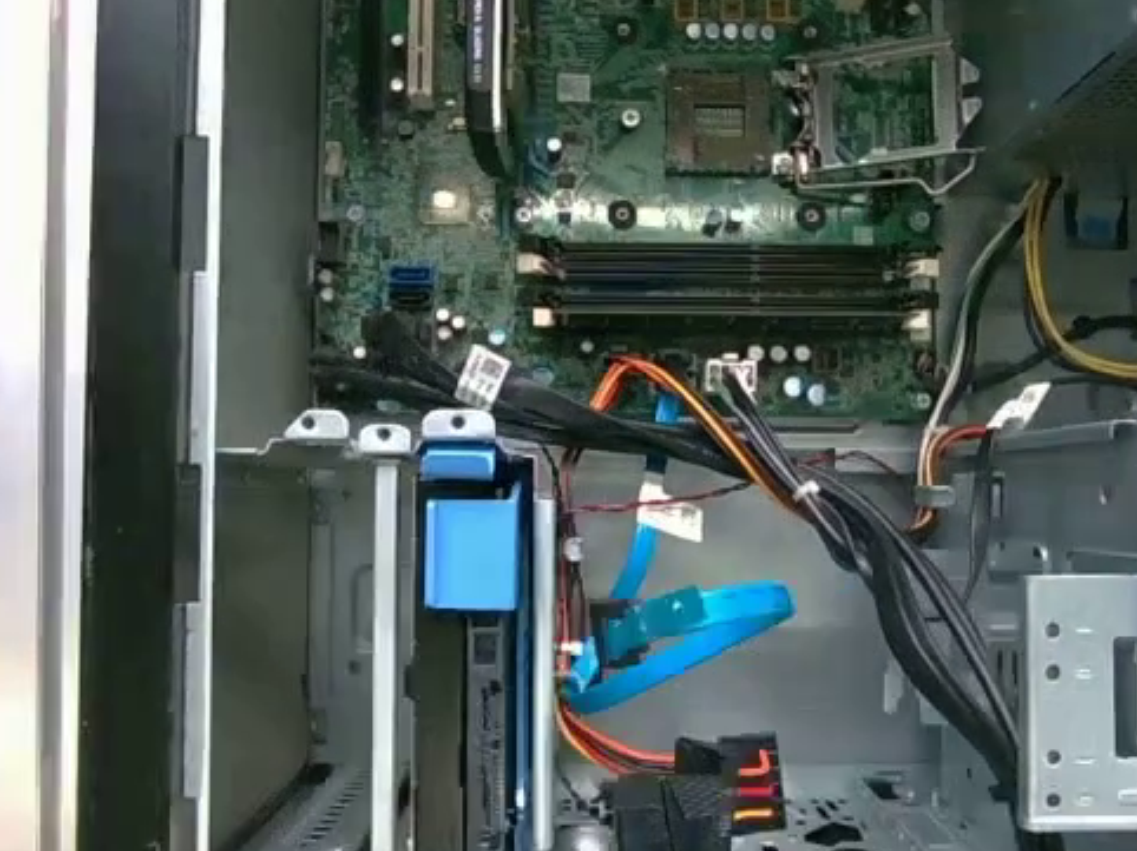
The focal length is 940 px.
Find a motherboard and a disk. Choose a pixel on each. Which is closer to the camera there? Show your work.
Motherboard: at (680, 142), depth ≈ 37.1 cm
Disk: at (489, 684), depth ≈ 22.6 cm
Compare the depths: 22.6 < 37.1
Closer: disk
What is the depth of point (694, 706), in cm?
37.3
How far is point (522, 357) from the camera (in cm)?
35.7
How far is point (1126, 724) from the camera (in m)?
0.223
